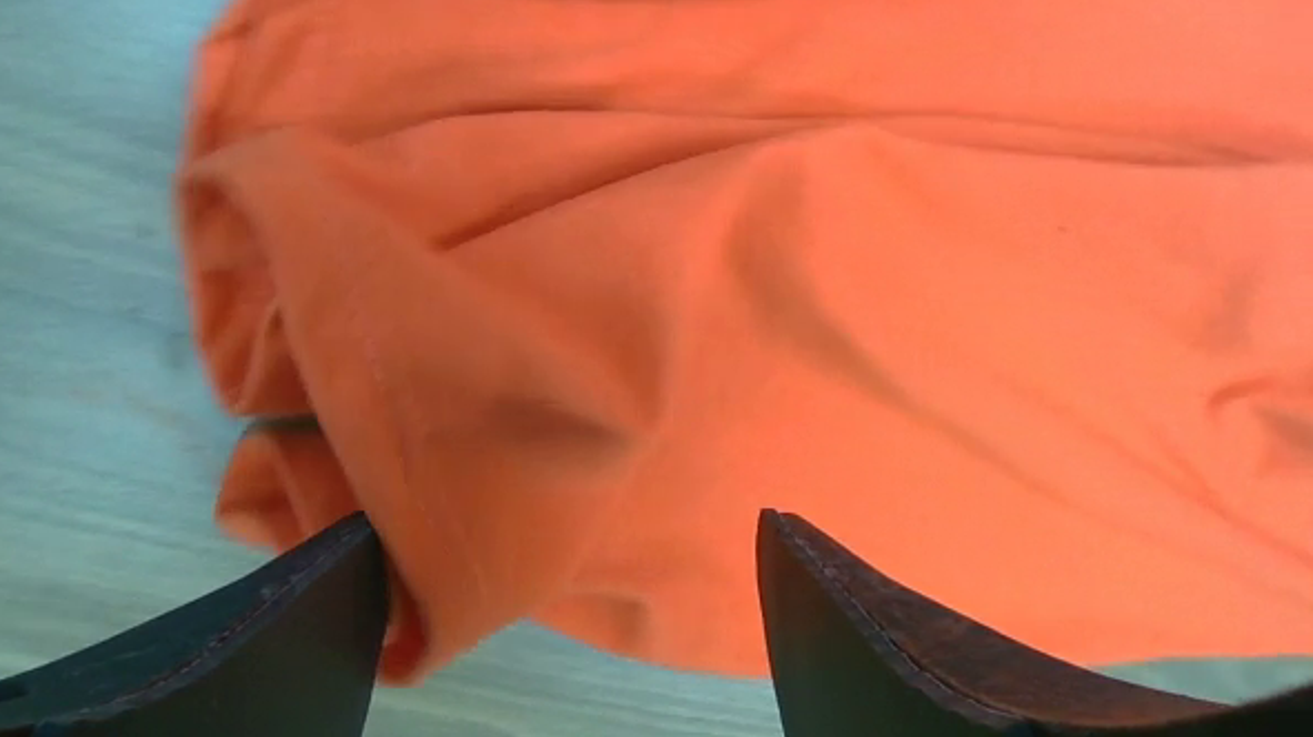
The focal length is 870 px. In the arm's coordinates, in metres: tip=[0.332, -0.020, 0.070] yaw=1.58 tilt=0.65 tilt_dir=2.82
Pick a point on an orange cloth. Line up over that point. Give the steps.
Orange cloth: at (654, 216)
Going straight down, the gripper lands at: (534, 453)
Offset right in the image ≈ 0.027 m
Offset up in the image ≈ 0.051 m
Image right, in the arm's axes = (cos(yaw), sin(yaw)) = (cos(1.58), sin(1.58)) = (-0.009, 1.000)
Image up, in the arm's axes = (-sin(yaw), cos(yaw)) = (-1.000, -0.009)
Move = offset right * image right + offset up * image up = 0.027 * (-0.009, 1.000) + 0.051 * (-1.000, -0.009) = (-0.051, 0.027) m
Goal = tip + move = (0.332, -0.020) + (-0.051, 0.027) = (0.281, 0.007) m
Length of the move = sqrt((-0.051)^2 + 0.027^2) = 0.058 m
Lined up before the move (within 0.02 m)? 0.058 >= 0.02, so no
